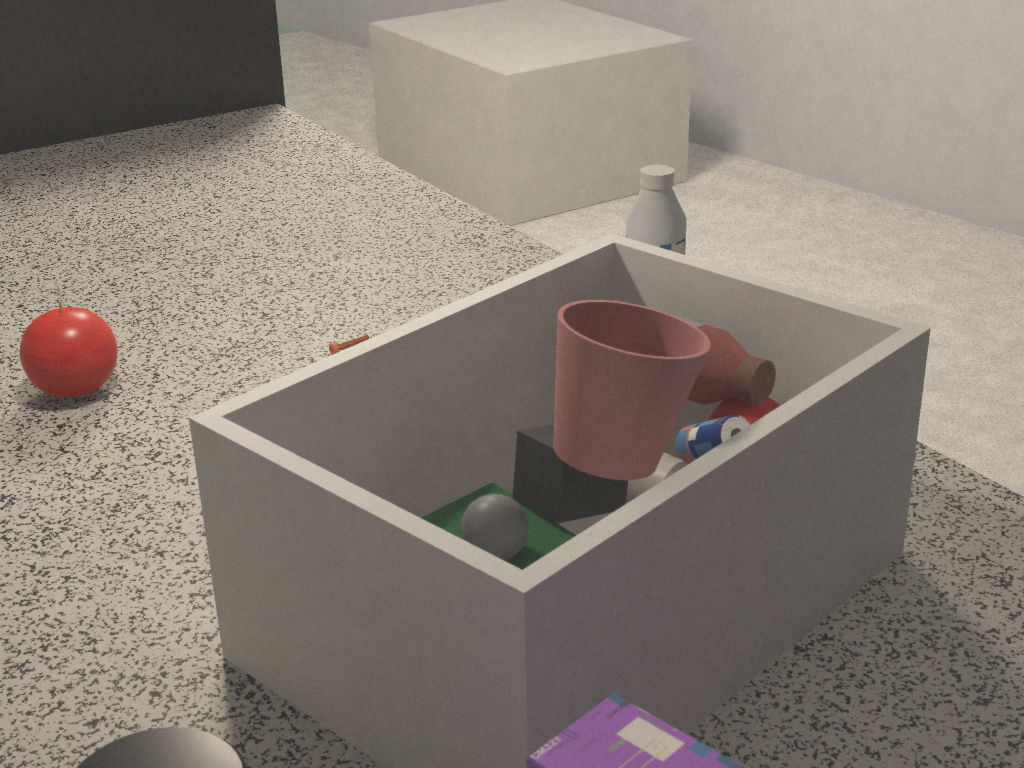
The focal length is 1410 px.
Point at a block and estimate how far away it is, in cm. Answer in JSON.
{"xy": [560, 481], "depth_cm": 85.3}
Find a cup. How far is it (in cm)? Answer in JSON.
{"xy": [621, 388], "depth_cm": 79.0}
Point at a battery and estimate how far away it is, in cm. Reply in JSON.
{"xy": [707, 436], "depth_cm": 88.0}
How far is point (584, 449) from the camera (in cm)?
81.7
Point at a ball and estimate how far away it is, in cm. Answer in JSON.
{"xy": [495, 525], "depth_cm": 81.6}
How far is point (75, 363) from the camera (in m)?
1.167
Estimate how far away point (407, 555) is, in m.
0.703
